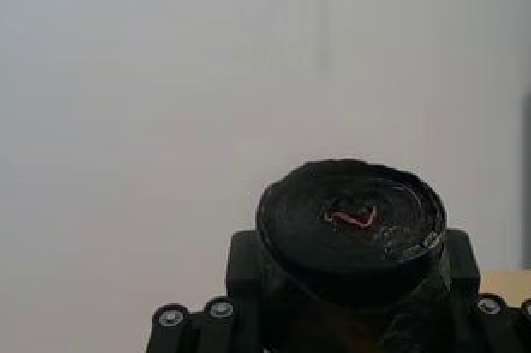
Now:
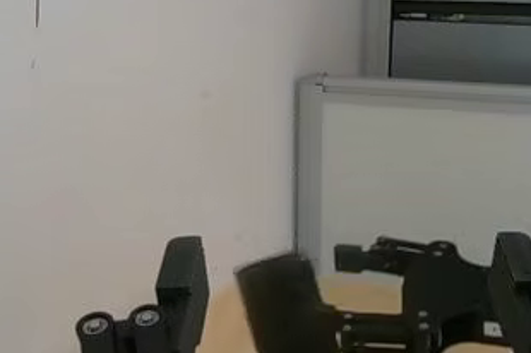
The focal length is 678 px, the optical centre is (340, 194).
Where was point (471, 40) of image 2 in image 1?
out of view
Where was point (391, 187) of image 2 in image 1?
out of view
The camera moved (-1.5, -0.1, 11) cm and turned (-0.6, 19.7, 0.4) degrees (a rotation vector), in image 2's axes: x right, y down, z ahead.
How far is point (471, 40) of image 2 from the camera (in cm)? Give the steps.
Same point in image 1: out of view, so can't triangulate
Depth by eye ≈ 115.6 cm
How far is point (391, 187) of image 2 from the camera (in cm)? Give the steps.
Same point in image 1: out of view, so can't triangulate
Depth by eye ≈ 86.9 cm
